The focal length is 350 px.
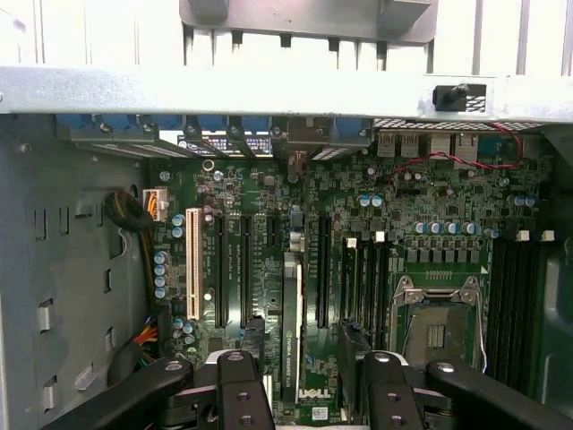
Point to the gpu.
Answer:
[292, 314]

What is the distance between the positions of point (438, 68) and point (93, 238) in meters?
0.291

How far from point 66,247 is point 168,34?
19.8 centimetres

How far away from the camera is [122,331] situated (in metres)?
0.243

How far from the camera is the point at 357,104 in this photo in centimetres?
12.7

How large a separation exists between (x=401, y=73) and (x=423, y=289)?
206 mm

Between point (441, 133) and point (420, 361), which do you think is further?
point (420, 361)

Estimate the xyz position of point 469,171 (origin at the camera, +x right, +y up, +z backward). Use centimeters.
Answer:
(14.2, 3.7, -27.0)

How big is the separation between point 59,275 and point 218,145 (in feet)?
0.345

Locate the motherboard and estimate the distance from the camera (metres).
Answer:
[429, 198], 0.283 metres

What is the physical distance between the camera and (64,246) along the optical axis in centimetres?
17.8

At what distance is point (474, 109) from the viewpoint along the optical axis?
0.129m

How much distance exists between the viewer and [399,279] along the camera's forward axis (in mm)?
286

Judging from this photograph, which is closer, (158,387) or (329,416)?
(158,387)

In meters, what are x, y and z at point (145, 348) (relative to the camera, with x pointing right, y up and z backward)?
(-0.101, -0.093, -0.252)

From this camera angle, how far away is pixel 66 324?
0.179m

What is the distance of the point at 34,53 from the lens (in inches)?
11.19

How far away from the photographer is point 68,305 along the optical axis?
181mm

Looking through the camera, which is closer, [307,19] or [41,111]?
[41,111]
